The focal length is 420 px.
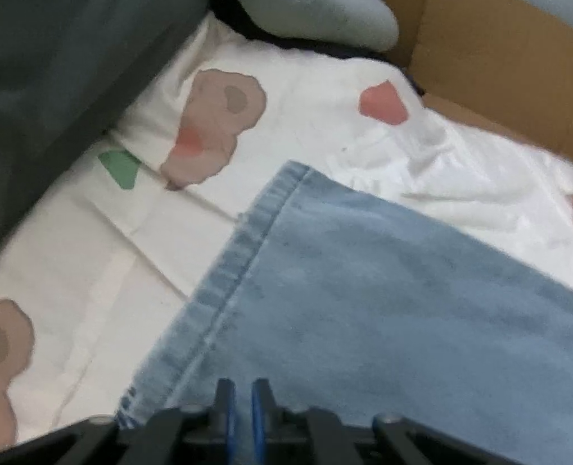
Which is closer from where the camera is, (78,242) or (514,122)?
(78,242)

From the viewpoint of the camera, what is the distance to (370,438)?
0.09m

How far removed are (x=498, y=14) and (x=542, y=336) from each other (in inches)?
20.88

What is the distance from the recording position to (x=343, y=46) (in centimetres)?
47.7

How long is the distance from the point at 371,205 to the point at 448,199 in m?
0.14

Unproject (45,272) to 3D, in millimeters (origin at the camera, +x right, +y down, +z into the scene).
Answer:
(-174, 25, 263)

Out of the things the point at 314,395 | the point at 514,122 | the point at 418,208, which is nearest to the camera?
the point at 314,395

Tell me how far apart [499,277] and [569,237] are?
0.676 feet

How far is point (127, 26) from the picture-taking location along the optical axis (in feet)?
1.05

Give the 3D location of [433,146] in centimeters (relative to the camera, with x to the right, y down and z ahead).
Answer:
(17.2, -10.2, 45.6)

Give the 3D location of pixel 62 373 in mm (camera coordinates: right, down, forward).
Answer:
(-135, 84, 213)

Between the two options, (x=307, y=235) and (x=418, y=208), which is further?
(x=418, y=208)

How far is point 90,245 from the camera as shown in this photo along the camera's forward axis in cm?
28.4

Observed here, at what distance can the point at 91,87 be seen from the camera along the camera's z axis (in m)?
0.31

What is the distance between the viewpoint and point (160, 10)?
0.35 metres

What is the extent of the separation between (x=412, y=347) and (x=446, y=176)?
0.25m

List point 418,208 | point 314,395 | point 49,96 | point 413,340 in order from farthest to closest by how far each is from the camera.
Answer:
point 418,208 → point 49,96 → point 413,340 → point 314,395

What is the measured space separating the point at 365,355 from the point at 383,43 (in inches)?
17.53

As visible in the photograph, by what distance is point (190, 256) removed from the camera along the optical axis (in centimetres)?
28.6

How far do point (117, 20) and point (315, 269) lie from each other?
0.914ft

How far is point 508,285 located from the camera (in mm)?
282

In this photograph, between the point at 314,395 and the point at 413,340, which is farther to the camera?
the point at 413,340

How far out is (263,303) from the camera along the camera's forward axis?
0.20 metres
